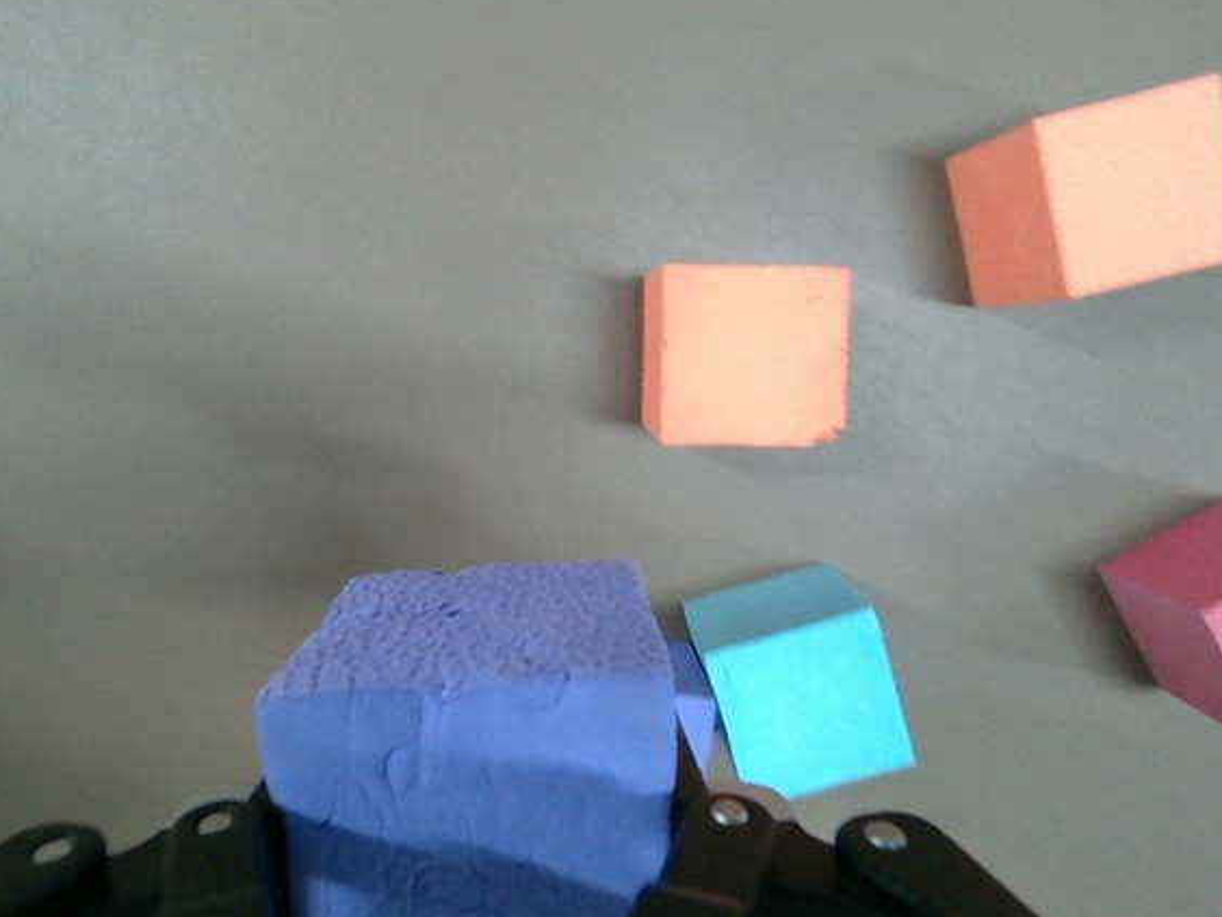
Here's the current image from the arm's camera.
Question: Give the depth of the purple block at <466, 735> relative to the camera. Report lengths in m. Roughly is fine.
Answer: 0.12 meters

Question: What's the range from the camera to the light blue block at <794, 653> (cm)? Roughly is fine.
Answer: 29 centimeters

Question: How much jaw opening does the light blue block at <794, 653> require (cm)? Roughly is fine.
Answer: 6 centimeters

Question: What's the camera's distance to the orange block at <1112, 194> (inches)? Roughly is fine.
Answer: 10 inches

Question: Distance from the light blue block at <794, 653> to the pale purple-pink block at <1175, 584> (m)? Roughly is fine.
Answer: 0.14 meters

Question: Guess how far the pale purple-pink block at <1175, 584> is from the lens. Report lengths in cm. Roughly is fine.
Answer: 30 centimeters

